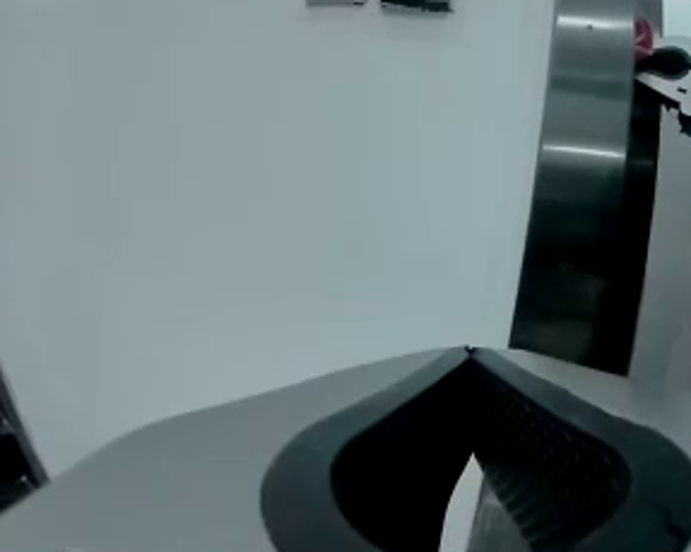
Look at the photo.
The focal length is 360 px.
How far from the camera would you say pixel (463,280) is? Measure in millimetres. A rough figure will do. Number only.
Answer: 329
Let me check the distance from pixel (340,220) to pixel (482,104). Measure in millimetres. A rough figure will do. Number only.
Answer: 184
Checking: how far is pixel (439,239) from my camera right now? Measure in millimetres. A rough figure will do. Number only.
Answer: 334
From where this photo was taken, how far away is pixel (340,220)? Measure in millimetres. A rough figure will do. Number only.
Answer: 380
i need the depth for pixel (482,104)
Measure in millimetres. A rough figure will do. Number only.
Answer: 294
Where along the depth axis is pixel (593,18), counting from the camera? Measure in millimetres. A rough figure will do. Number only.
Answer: 201
